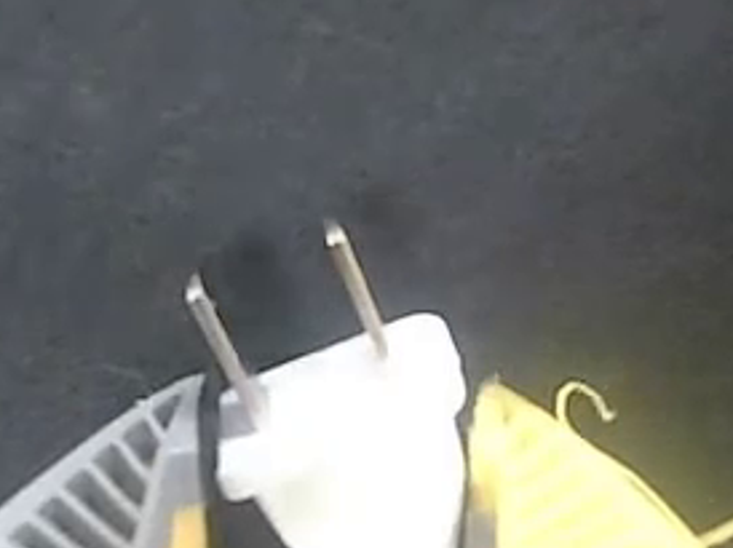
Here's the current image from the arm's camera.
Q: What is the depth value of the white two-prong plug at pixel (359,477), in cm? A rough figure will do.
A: The depth is 12 cm.
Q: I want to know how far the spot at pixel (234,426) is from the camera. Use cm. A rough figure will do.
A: The camera is 12 cm from the spot at pixel (234,426).
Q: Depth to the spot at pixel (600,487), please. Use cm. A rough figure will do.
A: That's 11 cm.
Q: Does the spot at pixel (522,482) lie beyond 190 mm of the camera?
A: No
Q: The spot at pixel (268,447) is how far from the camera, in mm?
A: Approximately 120 mm.
